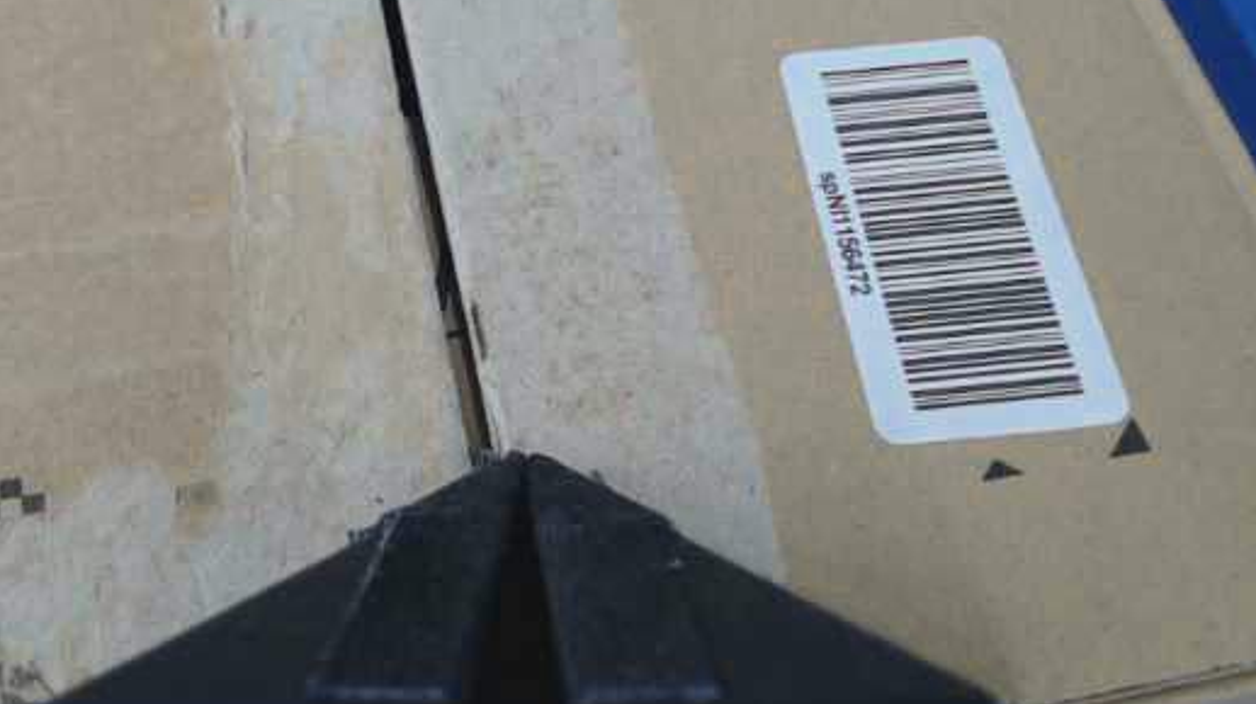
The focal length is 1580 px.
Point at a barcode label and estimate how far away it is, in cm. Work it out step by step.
Position in the image: (972, 324)
Edge pixels: (834, 270), (1057, 210)
Apparent size = sqrt((1057 - 834)**2 + (270 - 210)**2) = 231 px
Actual size ~ 2.9 cm
Distance = focal length * actual size / apparent size = 1580 * 2.9 / 231 = 19.8 cm
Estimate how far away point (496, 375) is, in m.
0.177
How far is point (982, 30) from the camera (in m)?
0.203
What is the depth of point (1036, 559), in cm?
16.5
